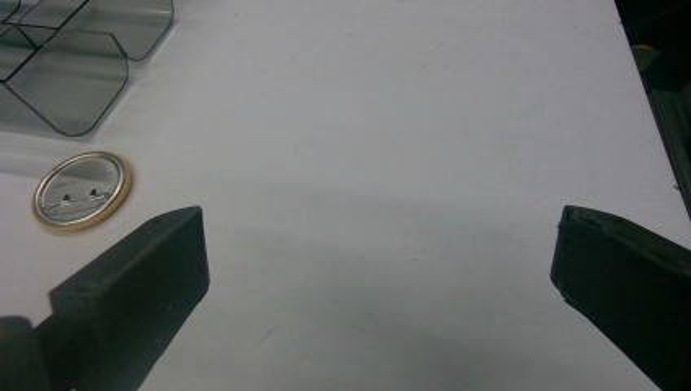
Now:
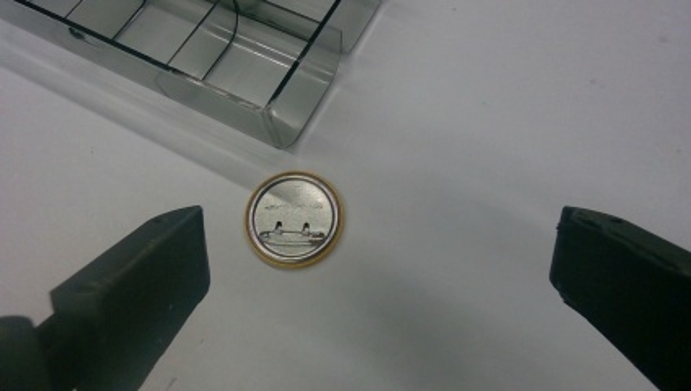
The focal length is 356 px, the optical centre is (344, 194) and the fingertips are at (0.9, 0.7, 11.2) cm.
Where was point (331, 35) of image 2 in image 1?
[99, 38]
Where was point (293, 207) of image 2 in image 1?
[81, 180]
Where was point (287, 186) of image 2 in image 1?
[77, 165]
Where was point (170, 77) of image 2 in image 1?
out of view
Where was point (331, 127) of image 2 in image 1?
[130, 118]
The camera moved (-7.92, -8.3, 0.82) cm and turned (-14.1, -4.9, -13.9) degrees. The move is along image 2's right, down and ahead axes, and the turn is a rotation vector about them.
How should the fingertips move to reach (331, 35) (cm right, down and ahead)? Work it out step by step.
In image 1: (99, 38)
Lens distortion: small
Without the rotation = (99, 38) rotated by (14.1, 4.9, 13.9) degrees = (164, -130)
Parallax in x = 164 - 331 = -167 px
Pixels from centre = 164 - 344 = -180 px
Depth = (focal length * move right - pixels from centre * move ahead) / parallax = (356 * (-7.92) - (-180) * 0.82) / (-167) = (-2819.52 - (-147.6)) / (-167) = -2671.92 / (-167) = 16.0 cm
Right of the camera = (x - centre x) * depth / focal length = (331 - 344) * 16.0 / 356 = -0.6 cm
Down from the camera = (y - centre y) * depth / focal length = (35 - 194) * 16.0 / 356 = -7.1 cm
Offset = (right, down, depth) - fingertips = (-0.6, -7.1, 16.0) - (0.9, 0.7, 11.2) = (-1.5, -7.8, 4.8) cm
Between the fingers? no
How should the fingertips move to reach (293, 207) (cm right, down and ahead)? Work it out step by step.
In image 1: (81, 180)
Lens distortion: small
Without the rotation = (81, 180) rotated by (14.1, 4.9, 13.9) degrees = (132, 33)
Parallax in y = 33 - 207 = -174 px
Pixels from centre = 33 - 194 = -161 px
Depth = (focal length * move down - pixels from centre * move ahead) / parallax = (356 * (-8.3) - (-161) * 0.82) / (-174) = (-2954.8 - (-132.02)) / (-174) = -2822.78 / (-174) = 16.2 cm
Right of the camera = (x - centre x) * depth / focal length = (293 - 344) * 16.2 / 356 = -2.3 cm
Down from the camera = (y - centre y) * depth / focal length = (207 - 194) * 16.2 / 356 = 0.6 cm
Offset = (right, down, depth) - fingertips = (-2.3, 0.6, 16.2) - (0.9, 0.7, 11.2) = (-3.2, -0.1, 5.0) cm
Between the fingers? no
